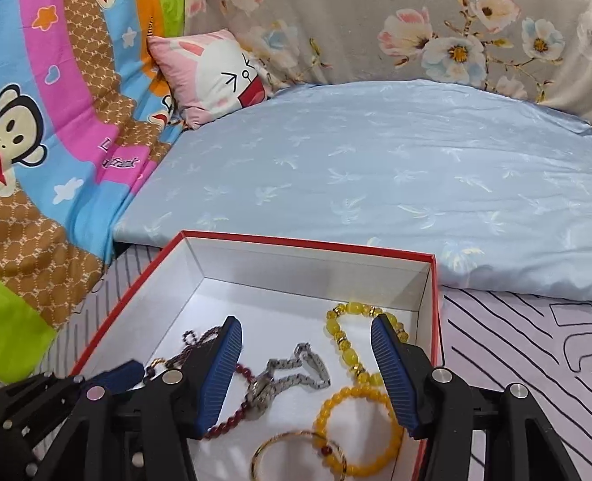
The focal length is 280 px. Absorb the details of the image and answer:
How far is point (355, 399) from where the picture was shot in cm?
16.8

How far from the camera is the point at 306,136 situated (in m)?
0.493

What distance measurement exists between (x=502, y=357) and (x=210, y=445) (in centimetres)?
23.2

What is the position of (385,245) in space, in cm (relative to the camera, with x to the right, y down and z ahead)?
(7.9, 0.4, 23.8)

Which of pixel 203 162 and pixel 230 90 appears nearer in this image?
pixel 203 162

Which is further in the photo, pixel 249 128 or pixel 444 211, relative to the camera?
pixel 249 128

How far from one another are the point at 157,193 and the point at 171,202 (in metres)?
0.062

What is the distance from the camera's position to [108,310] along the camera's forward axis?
27.3 centimetres

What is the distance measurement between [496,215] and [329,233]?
0.189m

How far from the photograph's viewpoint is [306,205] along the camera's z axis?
1.018ft

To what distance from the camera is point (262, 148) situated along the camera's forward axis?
18.66 inches

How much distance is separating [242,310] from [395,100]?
69.1 cm

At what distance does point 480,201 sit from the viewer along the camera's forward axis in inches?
10.62

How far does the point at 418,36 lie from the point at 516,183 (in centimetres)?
66.5

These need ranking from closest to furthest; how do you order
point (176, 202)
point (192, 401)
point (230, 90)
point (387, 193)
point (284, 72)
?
point (192, 401)
point (387, 193)
point (176, 202)
point (230, 90)
point (284, 72)

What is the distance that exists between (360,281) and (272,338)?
0.087m

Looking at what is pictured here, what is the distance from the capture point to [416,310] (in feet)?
0.693

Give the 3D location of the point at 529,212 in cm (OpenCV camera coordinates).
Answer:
(27.8, -3.8, 24.3)

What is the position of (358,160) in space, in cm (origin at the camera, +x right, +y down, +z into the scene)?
(8.9, -11.7, 38.5)

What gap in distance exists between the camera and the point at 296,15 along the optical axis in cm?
69.7

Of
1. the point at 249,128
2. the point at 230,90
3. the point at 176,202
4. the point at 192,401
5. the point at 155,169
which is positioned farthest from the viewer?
the point at 230,90

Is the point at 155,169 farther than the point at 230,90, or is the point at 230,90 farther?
the point at 230,90

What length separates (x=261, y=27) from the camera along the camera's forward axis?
759 millimetres
